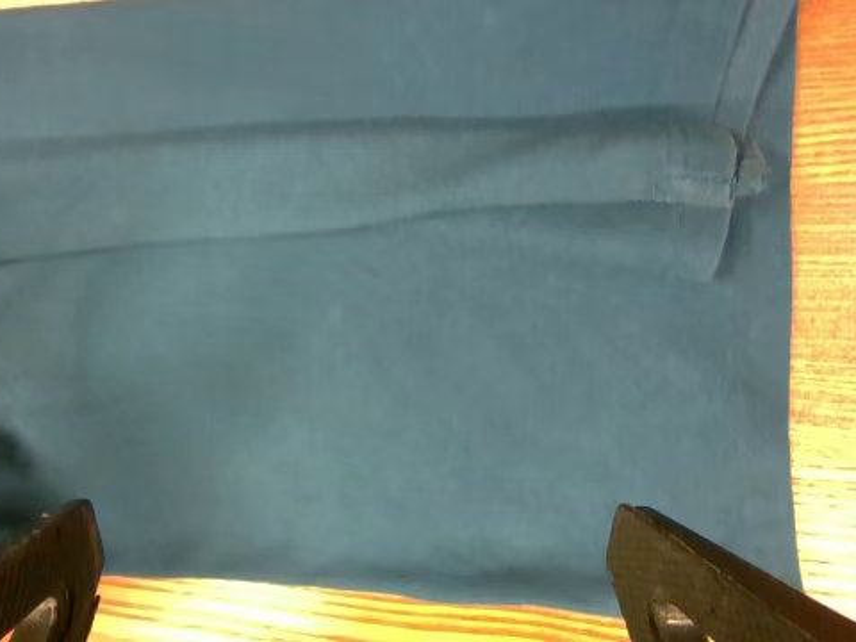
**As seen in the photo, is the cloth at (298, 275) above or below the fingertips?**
above

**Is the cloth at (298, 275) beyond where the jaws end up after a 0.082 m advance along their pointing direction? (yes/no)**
yes

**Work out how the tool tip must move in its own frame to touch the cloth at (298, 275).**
36 mm to the left, 30 mm down, 203 mm forward

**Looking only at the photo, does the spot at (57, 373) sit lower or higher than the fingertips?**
higher

